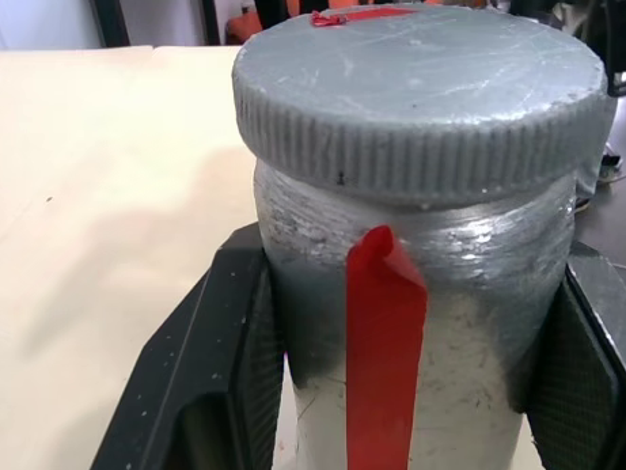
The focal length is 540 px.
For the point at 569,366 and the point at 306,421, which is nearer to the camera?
the point at 569,366

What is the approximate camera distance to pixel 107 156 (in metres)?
0.462

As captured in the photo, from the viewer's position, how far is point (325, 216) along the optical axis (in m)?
0.063

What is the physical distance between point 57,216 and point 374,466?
14.64 inches

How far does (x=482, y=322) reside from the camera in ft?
0.214

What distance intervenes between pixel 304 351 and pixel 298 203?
0.024 meters

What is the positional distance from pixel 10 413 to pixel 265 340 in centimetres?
24.5

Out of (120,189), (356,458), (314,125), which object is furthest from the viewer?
(120,189)

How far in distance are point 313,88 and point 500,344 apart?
4.0 cm

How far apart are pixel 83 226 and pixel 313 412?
34.2 centimetres

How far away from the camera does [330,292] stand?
68mm

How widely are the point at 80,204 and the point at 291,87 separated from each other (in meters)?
0.384

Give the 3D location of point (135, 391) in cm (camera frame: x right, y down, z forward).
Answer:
(-2.0, 1.8, 6.5)

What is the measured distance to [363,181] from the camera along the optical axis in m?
0.057

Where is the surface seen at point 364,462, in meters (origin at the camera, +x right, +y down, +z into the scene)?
(0.008, 0.033, 0.079)

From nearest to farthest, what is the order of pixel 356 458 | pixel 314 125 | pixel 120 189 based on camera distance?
pixel 314 125
pixel 356 458
pixel 120 189

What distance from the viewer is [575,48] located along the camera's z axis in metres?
0.068

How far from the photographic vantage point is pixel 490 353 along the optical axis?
68 mm

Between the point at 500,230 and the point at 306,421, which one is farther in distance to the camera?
the point at 306,421

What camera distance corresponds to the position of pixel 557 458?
0.071 meters

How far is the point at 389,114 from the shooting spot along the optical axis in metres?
0.055

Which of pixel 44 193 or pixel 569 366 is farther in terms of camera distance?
pixel 44 193

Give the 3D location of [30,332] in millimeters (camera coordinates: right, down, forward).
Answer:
(-154, 53, 307)
